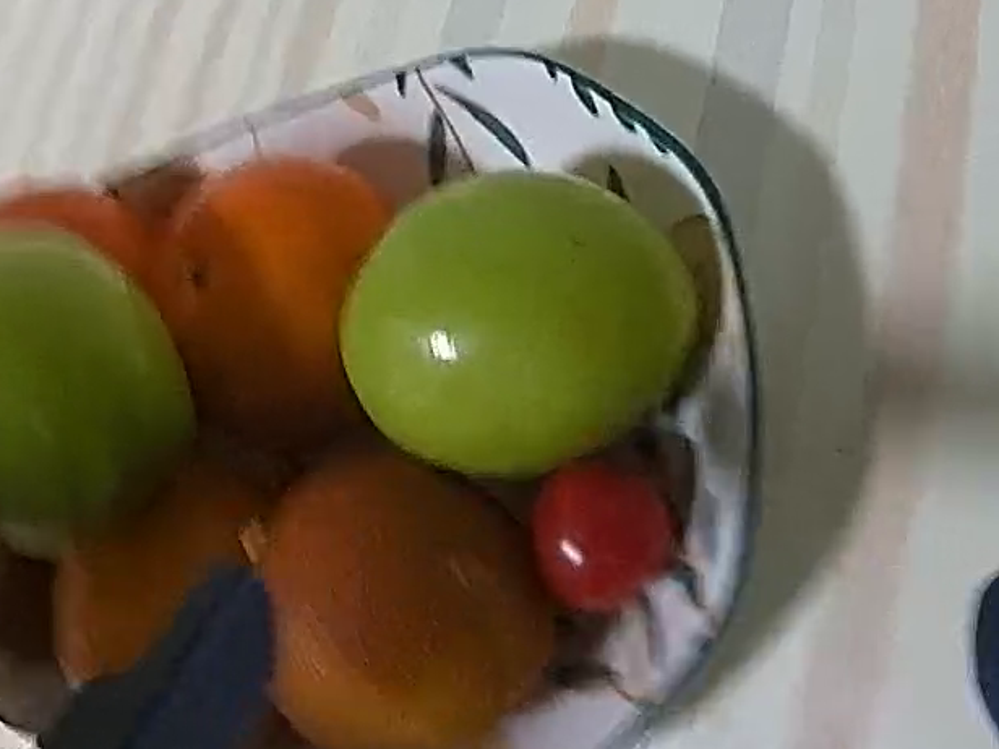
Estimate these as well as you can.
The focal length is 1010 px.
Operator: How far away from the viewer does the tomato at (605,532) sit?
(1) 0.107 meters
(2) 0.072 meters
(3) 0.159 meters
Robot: (3)
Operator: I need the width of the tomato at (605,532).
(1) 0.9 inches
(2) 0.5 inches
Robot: (1)
